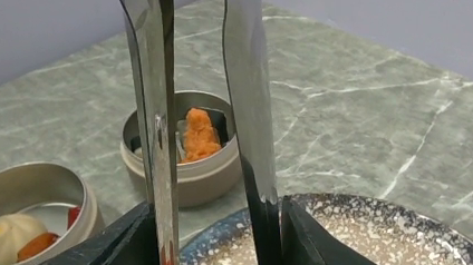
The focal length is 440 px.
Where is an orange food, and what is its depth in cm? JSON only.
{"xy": [44, 241], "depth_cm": 33.0}
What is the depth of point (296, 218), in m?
0.122
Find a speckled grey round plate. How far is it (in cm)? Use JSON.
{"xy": [411, 244], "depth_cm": 34.4}
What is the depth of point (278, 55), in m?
0.594
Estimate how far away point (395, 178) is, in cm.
41.3
